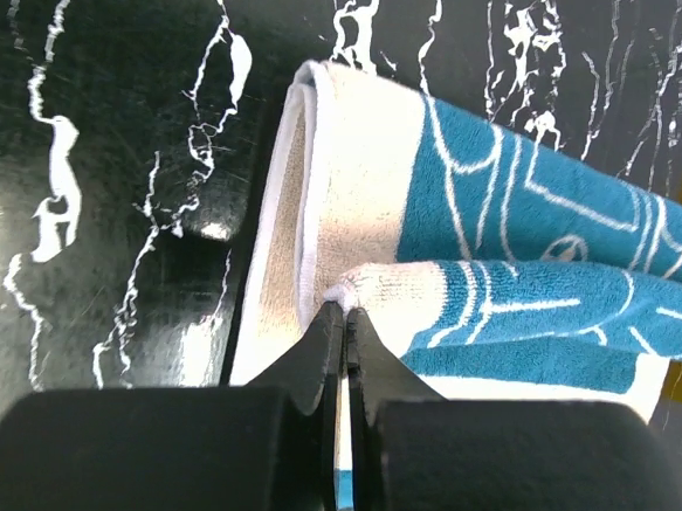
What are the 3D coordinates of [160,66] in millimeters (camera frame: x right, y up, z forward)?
(-68, 72, 174)

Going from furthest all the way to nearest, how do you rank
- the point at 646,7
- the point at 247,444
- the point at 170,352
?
the point at 646,7
the point at 170,352
the point at 247,444

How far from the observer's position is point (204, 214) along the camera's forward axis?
0.19 metres

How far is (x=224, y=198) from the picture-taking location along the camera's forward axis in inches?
7.59

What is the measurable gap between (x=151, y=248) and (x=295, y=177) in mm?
64

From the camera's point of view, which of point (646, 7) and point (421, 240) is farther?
point (646, 7)

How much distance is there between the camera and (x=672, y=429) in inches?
15.82

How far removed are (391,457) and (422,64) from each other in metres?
0.22

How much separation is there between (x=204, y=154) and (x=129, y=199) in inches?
1.33

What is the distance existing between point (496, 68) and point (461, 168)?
3.25 inches

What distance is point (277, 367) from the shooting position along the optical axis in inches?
3.60

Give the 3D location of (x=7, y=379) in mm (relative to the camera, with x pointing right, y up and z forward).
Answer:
(-122, -46, 168)

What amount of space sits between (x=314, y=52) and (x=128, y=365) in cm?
15.4

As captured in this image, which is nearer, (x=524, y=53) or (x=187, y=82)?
(x=187, y=82)

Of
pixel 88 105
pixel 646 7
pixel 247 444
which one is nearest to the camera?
pixel 247 444

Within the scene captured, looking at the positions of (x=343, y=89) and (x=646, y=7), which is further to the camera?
(x=646, y=7)

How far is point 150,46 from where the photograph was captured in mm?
172

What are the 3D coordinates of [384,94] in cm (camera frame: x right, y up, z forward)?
(1.7, 6.4, 18.2)

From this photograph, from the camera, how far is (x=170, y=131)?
17.9 cm

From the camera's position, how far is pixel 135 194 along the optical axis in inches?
6.99

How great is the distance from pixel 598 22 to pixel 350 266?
230 mm

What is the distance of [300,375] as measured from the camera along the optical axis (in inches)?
3.42

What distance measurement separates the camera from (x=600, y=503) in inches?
1.13
